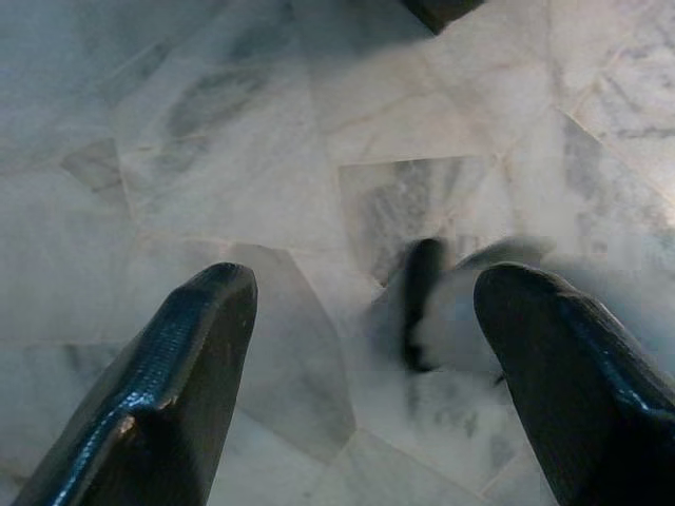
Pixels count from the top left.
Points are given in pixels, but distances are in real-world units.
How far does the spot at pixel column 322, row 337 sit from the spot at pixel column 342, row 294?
7.2 cm
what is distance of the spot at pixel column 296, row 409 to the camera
64.9 cm
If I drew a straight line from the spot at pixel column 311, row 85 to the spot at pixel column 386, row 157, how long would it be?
15.3 cm
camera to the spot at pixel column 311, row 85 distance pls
62.7 cm
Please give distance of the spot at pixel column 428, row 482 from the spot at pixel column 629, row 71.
67.0 cm
